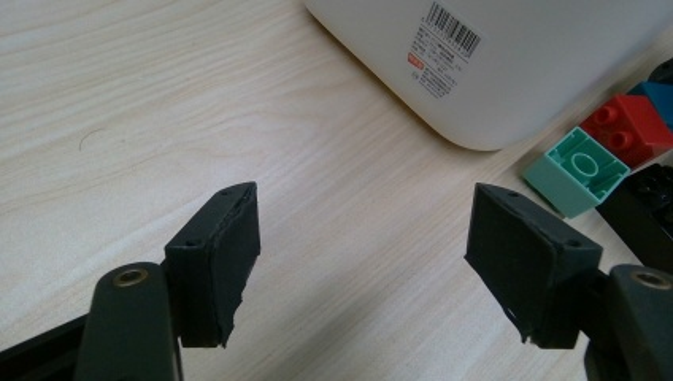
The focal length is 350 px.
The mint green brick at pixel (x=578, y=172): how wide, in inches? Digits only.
1.4
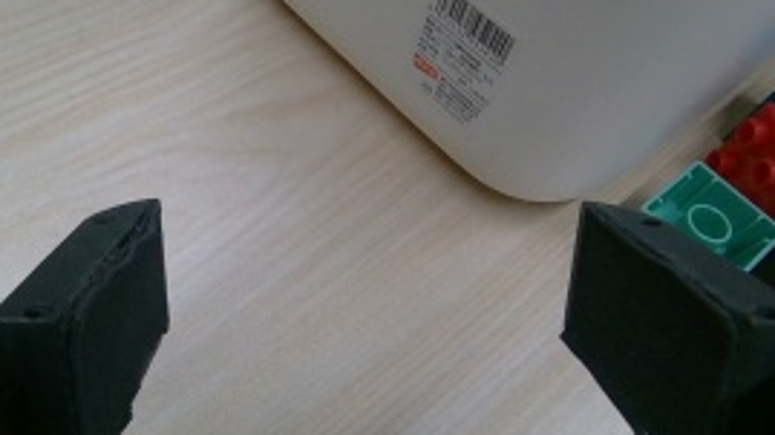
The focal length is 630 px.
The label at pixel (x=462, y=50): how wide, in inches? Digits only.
0.9
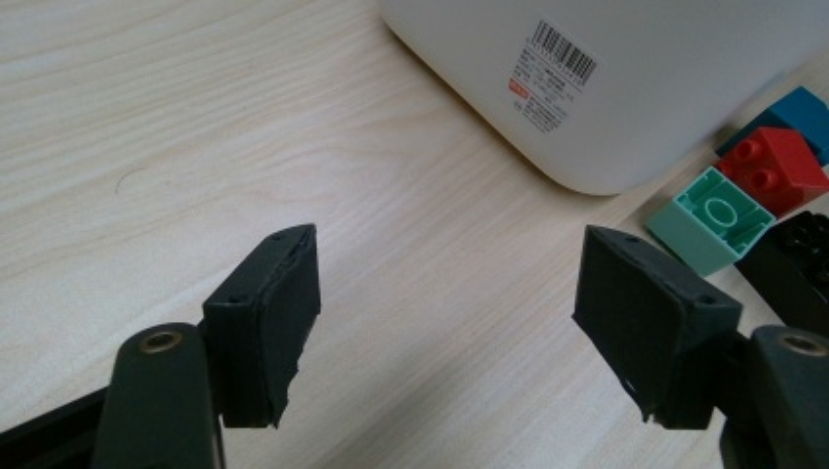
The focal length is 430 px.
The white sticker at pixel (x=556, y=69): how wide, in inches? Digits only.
1.0
